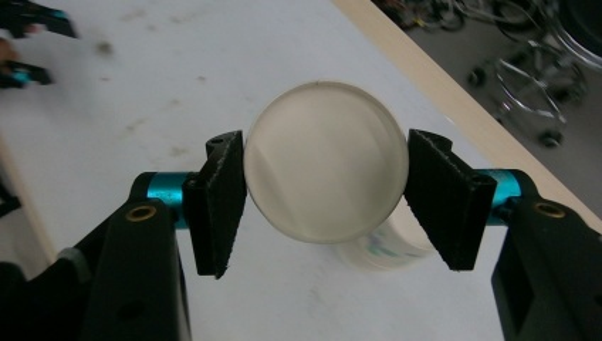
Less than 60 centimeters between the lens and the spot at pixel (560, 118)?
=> nope
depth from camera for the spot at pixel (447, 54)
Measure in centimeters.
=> 130.7 centimeters
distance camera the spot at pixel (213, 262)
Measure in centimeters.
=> 8.1 centimeters
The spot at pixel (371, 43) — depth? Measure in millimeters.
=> 476 millimeters
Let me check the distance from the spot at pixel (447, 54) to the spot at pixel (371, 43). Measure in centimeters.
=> 102.4 centimeters
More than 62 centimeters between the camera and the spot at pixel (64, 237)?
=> nope
